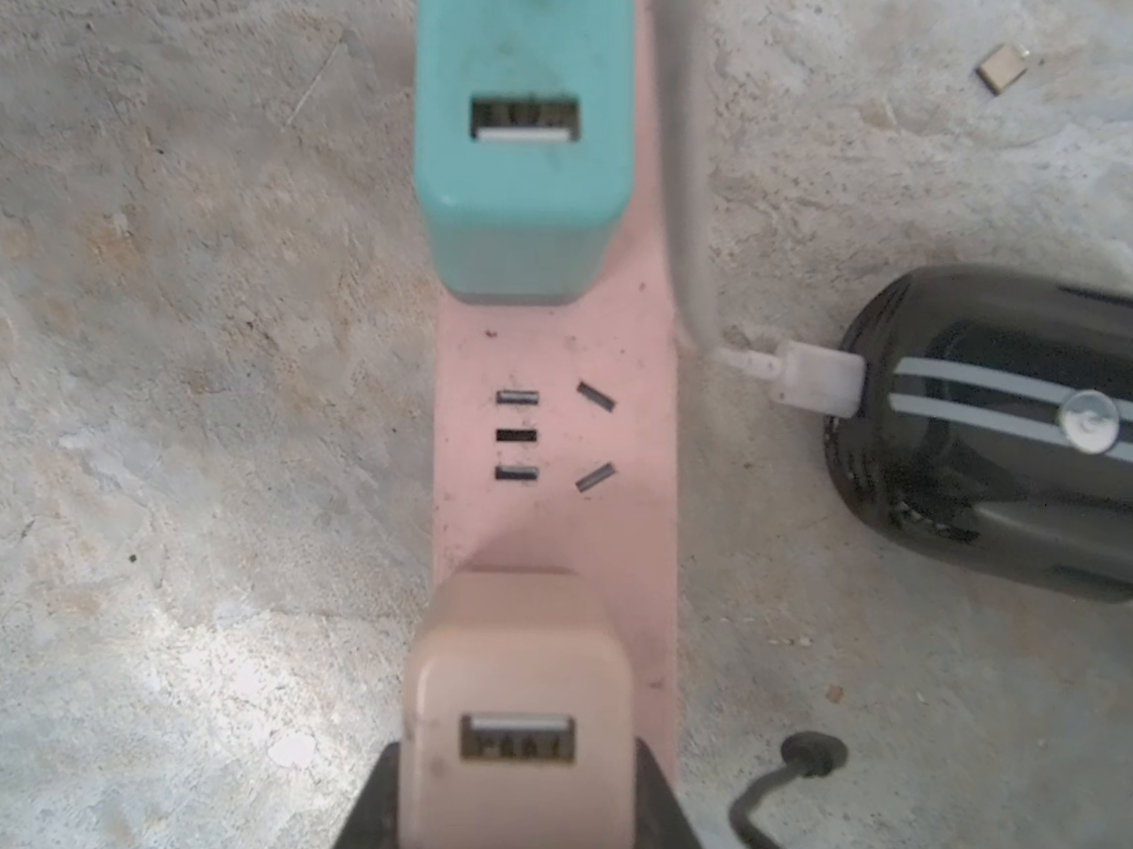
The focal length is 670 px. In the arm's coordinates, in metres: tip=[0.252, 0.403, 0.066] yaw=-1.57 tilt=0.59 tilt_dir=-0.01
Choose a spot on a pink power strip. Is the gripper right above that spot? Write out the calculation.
Pink power strip: at (587, 356)
Where the gripper would land: (513, 769)
Gap right in the image ≈ 0.011 m
Gap up in the image ≈ 0.057 m
Image right, in the arm's axes = (cos(yaw), sin(yaw)) = (cos(-1.57), sin(-1.57)) = (0.001, -1.000)
Image up, in the arm's axes = (-sin(yaw), cos(yaw)) = (1.000, 0.001)
Move = gap right × image right + gap up × image up = 0.011 × (0.001, -1.000) + 0.057 × (1.000, 0.001) = (0.057, -0.011) m
New position = tip + move = (0.252, 0.403) + (0.057, -0.011) = (0.309, 0.392) m
Length of the move = √(0.057² + (-0.011)²) = 0.058 m
Lined up (within 0.02 m)? 0.058 ≥ 0.02, so no
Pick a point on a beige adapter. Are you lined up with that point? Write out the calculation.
Beige adapter: at (562, 833)
Where the gripper would land: (513, 769)
Gap right in the image ≈ 0.005 m
Gap up in the image ≈ 0.004 m
Image right, in the arm's axes = (cos(yaw), sin(yaw)) = (cos(-1.57), sin(-1.57)) = (0.001, -1.000)
Image up, in the arm's axes = (-sin(yaw), cos(yaw)) = (1.000, 0.001)
Move = gap right × image right + gap up × image up = 0.005 × (0.001, -1.000) + 0.004 × (1.000, 0.001) = (0.004, -0.005) m
New position = tip + move = (0.252, 0.403) + (0.004, -0.005) = (0.256, 0.398) m
Length of the move = √(0.004² + (-0.005)²) = 0.006 m
Lined up (within 0.02 m)? 0.006 < 0.02, so yes
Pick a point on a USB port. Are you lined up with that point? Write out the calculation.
USB port: at (509, 121)
Where the gripper would land: (513, 769)
Gap right in the image ≈ -0.002 m
Gap up in the image ≈ 0.078 m
Image right, in the arm's axes = (cos(yaw), sin(yaw)) = (cos(-1.57), sin(-1.57)) = (0.001, -1.000)
Image up, in the arm's axes = (-sin(yaw), cos(yaw)) = (1.000, 0.001)
Move = gap right × image right + gap up × image up = -0.002 × (0.001, -1.000) + 0.078 × (1.000, 0.001) = (0.078, 0.002) m
New position = tip + move = (0.252, 0.403) + (0.078, 0.002) = (0.330, 0.405) m
Length of the move = √(0.078² + 0.002²) = 0.078 m
Lined up (within 0.02 m)? 0.078 ≥ 0.02, so no
